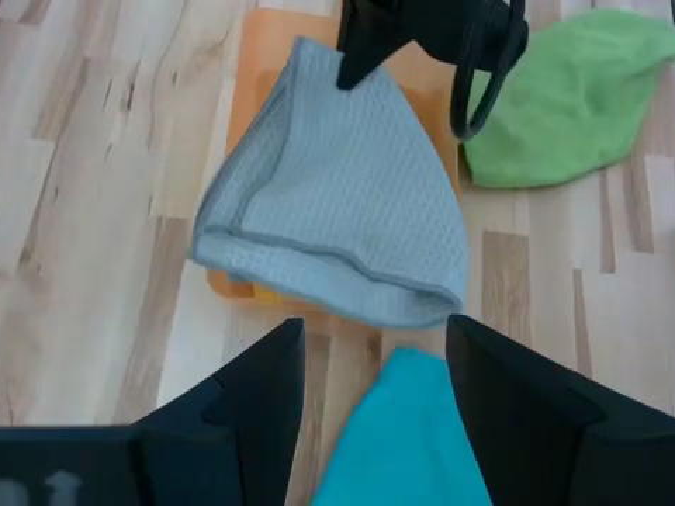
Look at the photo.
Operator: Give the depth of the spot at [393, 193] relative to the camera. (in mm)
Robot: 312 mm.
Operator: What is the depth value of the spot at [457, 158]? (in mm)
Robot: It's roughly 441 mm from the lens.
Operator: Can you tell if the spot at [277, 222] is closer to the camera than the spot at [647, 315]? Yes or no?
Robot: yes
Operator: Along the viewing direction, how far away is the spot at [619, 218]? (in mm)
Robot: Estimated at 454 mm.
